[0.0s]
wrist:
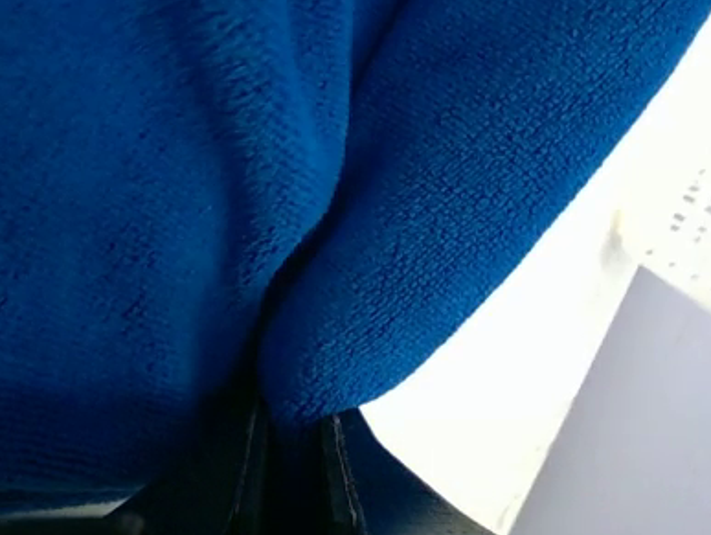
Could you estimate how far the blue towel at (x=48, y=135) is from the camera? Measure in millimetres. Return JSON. {"answer_mm": 86}
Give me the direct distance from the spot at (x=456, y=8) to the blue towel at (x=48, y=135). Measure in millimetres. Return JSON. {"answer_mm": 77}
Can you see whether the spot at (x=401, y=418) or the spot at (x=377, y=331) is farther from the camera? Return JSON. {"answer": "spot at (x=401, y=418)"}
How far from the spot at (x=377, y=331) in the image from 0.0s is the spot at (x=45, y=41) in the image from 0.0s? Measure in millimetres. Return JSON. {"answer_mm": 72}
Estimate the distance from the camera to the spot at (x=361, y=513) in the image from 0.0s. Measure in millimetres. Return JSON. {"answer_mm": 80}
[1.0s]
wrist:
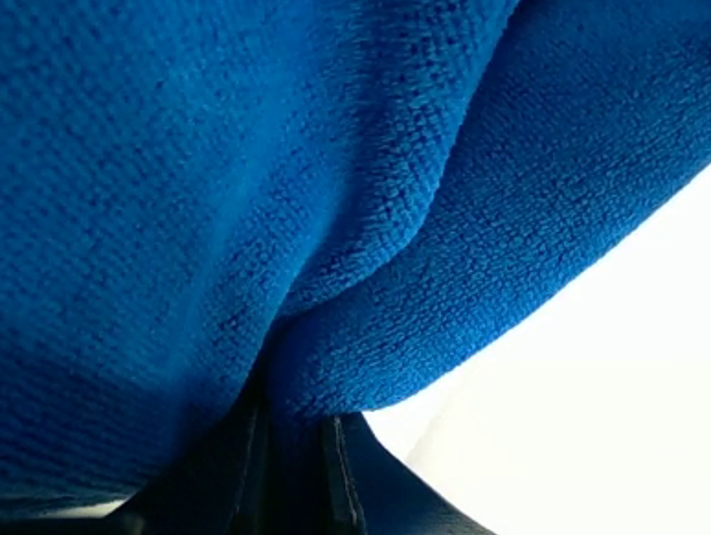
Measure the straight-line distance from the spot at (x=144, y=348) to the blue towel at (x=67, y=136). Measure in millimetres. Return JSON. {"answer_mm": 33}
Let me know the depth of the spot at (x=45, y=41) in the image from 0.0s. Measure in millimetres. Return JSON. {"answer_mm": 82}
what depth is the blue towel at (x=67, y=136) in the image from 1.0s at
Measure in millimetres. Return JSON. {"answer_mm": 60}
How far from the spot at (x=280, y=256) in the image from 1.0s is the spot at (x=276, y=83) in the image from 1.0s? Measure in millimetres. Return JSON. {"answer_mm": 30}
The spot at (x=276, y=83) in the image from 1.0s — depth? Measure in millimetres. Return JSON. {"answer_mm": 86}
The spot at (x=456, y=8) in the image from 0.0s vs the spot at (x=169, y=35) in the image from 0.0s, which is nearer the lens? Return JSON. {"answer": "spot at (x=169, y=35) in the image from 0.0s"}
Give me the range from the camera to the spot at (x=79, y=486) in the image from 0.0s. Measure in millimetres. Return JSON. {"answer_mm": 105}
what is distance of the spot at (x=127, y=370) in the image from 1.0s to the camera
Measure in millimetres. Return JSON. {"answer_mm": 85}
